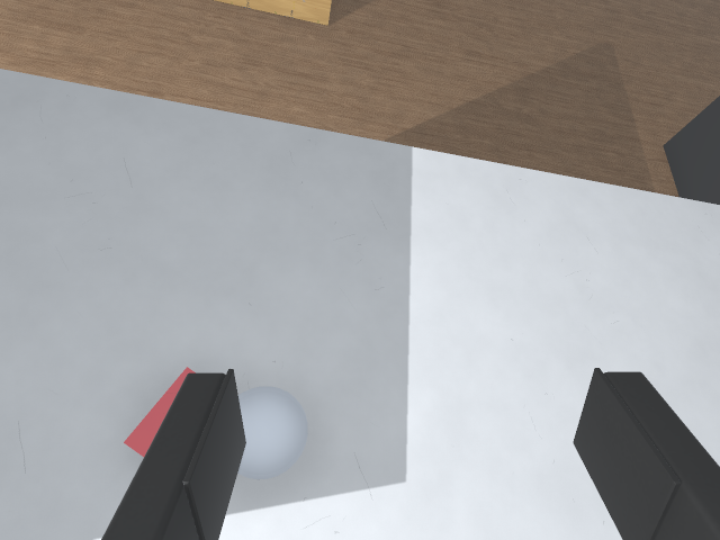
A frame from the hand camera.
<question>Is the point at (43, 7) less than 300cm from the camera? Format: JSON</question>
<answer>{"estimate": true}</answer>
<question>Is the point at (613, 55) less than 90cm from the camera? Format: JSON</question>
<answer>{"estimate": false}</answer>
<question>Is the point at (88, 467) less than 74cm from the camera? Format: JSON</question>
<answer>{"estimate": true}</answer>
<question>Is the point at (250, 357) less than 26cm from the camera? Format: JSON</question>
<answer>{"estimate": false}</answer>
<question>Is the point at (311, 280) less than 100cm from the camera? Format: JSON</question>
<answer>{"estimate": true}</answer>
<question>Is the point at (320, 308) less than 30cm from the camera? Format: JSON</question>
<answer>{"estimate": false}</answer>
